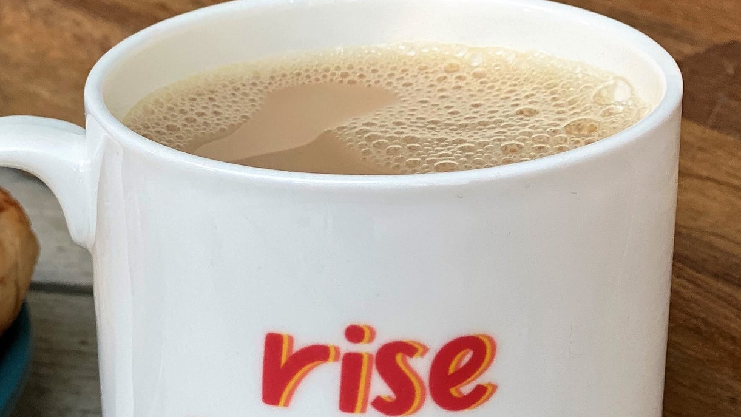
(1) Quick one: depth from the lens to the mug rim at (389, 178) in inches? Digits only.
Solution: 12.0
